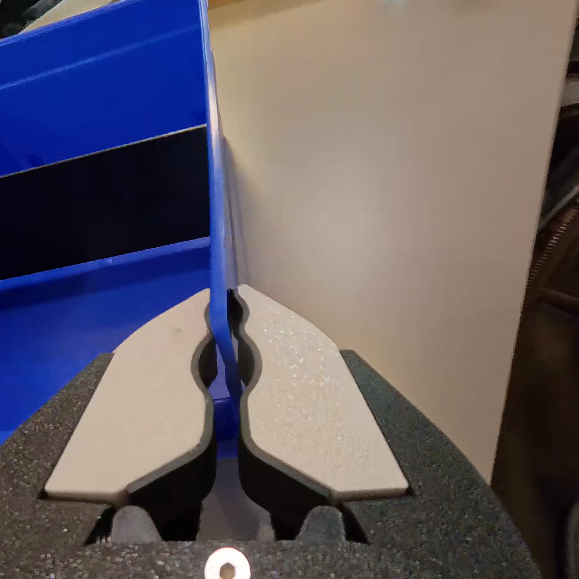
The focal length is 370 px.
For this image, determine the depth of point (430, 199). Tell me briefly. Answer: Estimated at 258 mm.
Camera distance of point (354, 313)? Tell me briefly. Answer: I'd estimate 212 mm.
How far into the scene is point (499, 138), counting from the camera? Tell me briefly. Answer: It's roughly 285 mm from the lens.
